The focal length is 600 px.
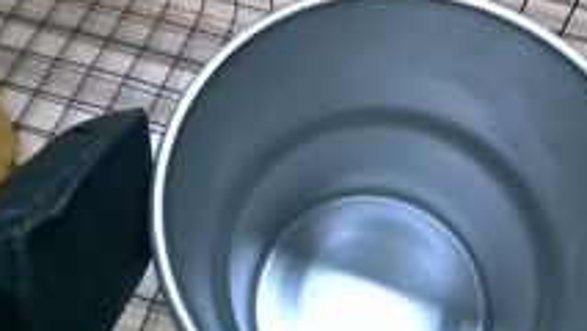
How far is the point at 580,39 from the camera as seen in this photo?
0.669ft

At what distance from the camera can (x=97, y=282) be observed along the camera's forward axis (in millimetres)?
77

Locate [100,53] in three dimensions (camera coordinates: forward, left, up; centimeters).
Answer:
(21.0, 6.5, 3.9)

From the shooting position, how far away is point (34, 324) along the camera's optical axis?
0.215 ft

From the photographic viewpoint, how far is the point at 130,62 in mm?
208

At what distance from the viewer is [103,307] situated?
0.260 ft

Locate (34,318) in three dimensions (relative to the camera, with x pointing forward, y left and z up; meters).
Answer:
(0.065, 0.026, -0.015)

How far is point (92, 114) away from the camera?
0.20 m

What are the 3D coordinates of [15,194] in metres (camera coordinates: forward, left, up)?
(0.069, 0.030, -0.003)

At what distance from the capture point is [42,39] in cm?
21.3

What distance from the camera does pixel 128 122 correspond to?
0.277 ft

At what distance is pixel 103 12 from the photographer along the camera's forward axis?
0.713 ft
